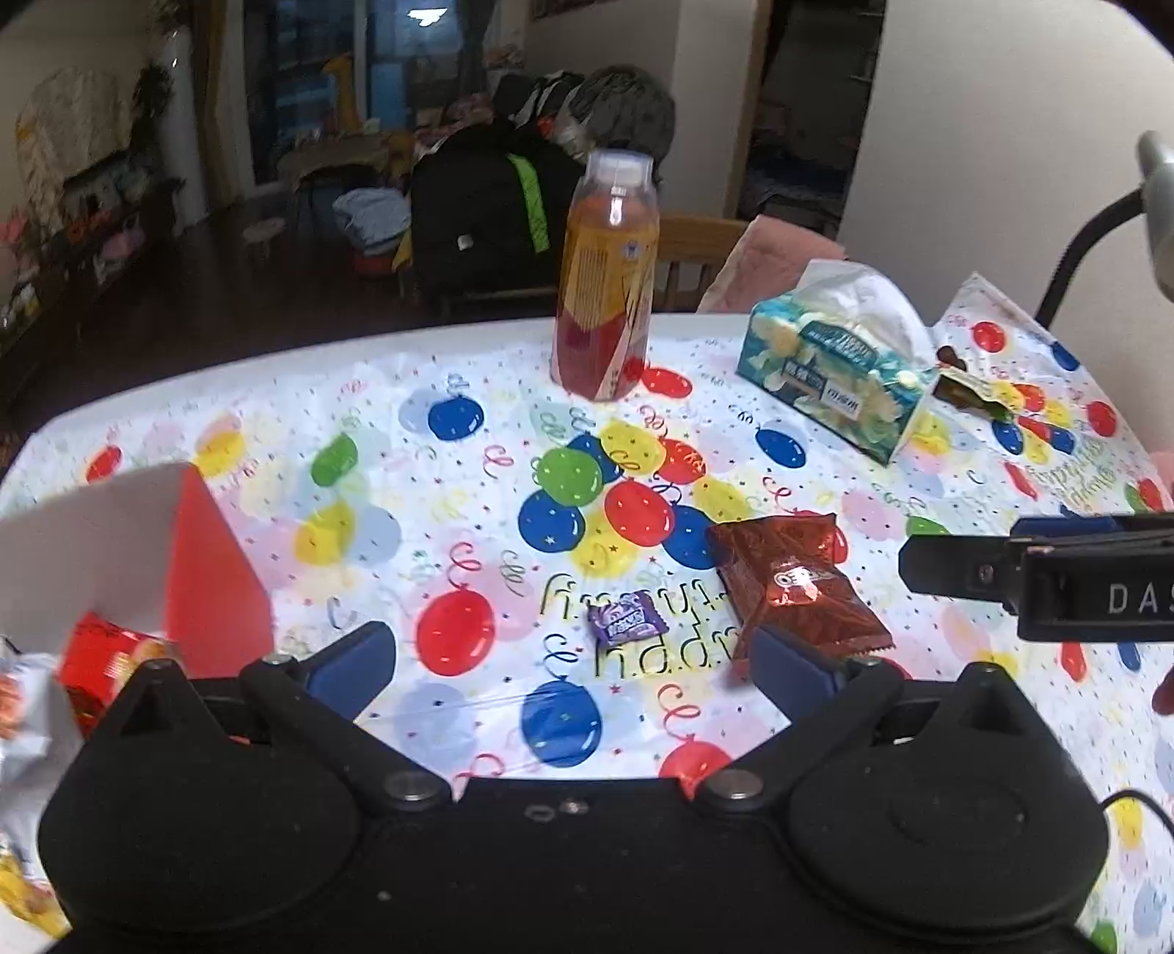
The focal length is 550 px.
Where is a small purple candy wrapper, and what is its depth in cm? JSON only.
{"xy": [625, 621], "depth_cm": 27.0}
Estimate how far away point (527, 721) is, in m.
0.236
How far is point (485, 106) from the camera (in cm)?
323.4
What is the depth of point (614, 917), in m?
0.041
